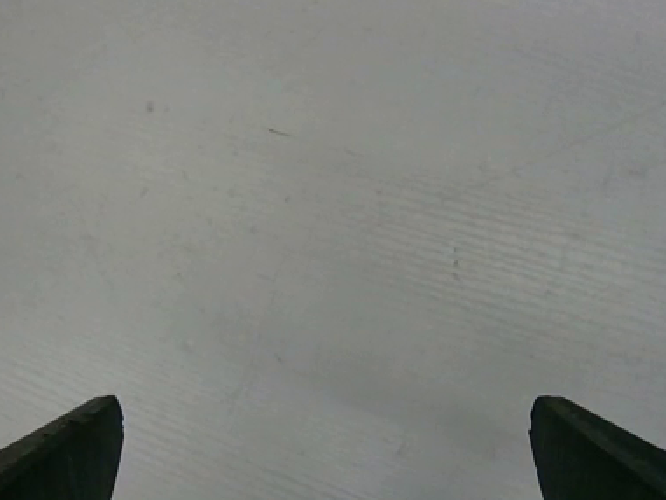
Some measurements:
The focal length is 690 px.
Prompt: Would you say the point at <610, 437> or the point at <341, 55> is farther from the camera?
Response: point at <341, 55>

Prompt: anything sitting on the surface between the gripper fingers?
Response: No, nothing between them

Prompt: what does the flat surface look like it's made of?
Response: It looks like painted or laminated wood, judging by the faint grain-like lines, though I can't be sure.

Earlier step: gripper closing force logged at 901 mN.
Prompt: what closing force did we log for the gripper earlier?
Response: The logged closing force was 901 mN.

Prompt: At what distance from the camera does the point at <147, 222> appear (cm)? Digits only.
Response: 31.2

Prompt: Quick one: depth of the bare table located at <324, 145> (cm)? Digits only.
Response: 30.2

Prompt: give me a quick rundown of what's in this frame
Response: A plain pale grey surface with faint scuffs and small dark marks, with two dark gripper fingertips poking in at the bottom corners.

